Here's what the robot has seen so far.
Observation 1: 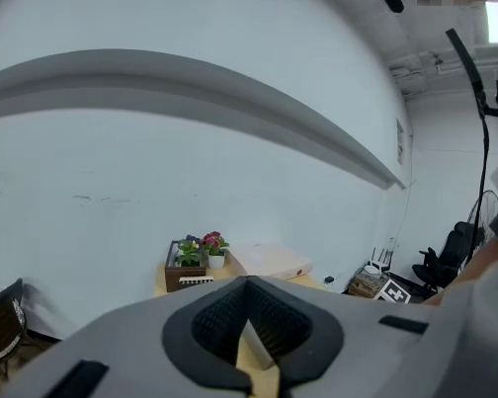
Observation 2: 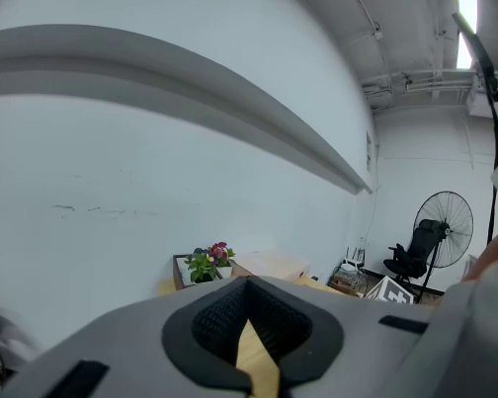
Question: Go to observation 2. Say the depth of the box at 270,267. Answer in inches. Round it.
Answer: Depth: 23 inches.

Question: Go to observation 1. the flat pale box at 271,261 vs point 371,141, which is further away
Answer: Point 371,141, I'd say.

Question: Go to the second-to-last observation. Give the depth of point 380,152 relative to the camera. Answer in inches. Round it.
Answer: 38 inches.

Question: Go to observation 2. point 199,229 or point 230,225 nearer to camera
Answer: Point 199,229, by the look of it.

